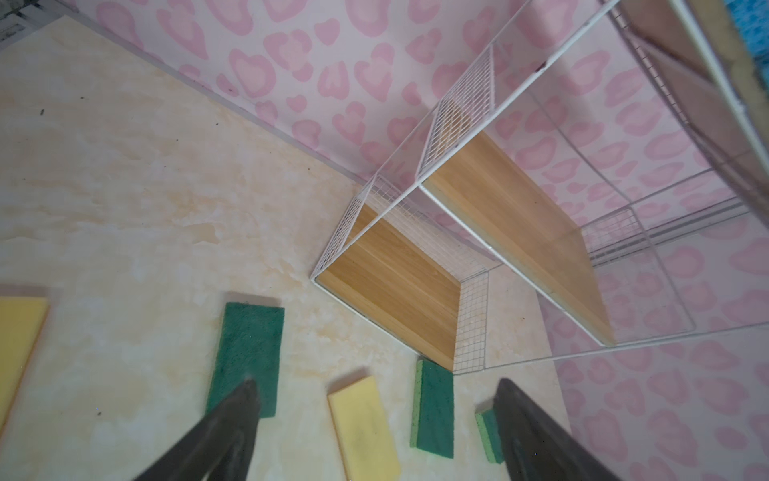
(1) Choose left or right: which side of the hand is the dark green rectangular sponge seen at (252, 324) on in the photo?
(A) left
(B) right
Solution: (A)
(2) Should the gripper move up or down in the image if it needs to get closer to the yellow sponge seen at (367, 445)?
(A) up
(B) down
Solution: (B)
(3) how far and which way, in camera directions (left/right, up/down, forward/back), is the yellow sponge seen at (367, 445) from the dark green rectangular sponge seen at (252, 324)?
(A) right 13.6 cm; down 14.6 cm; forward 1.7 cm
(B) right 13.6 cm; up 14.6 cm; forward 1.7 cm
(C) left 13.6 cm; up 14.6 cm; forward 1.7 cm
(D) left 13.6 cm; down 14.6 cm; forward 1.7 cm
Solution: (A)
